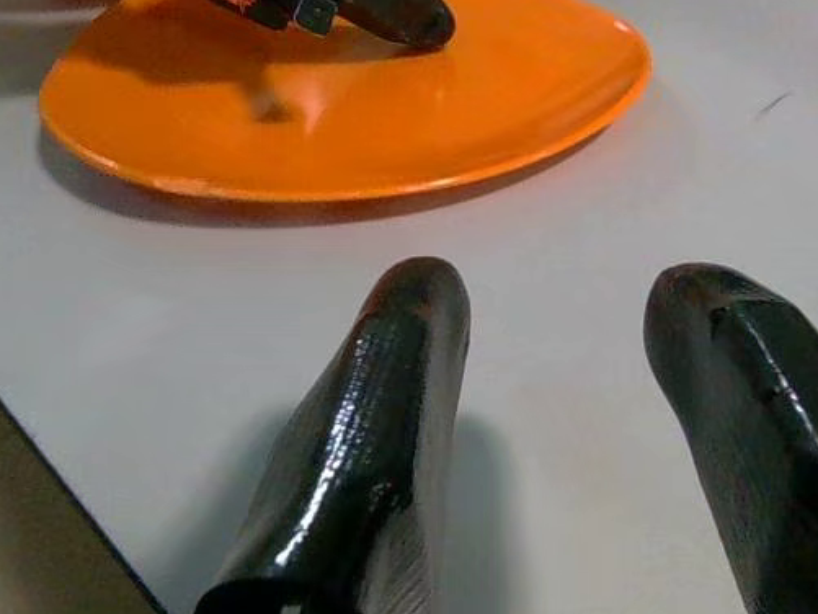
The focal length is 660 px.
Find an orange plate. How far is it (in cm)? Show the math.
Pixel: (180, 98)
Opposite edges: (52, 133), (619, 19)
Size in pixels = sqrt((619 - 52)**2 + (133 - 19)**2) = 578 px
Actual size ~ 22.5 cm
Depth = focal length * actual size / size in pixels = 660 * 22.5 / 578 = 25.7 cm
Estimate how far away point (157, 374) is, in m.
0.156
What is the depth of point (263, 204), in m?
0.204
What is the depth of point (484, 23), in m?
0.308
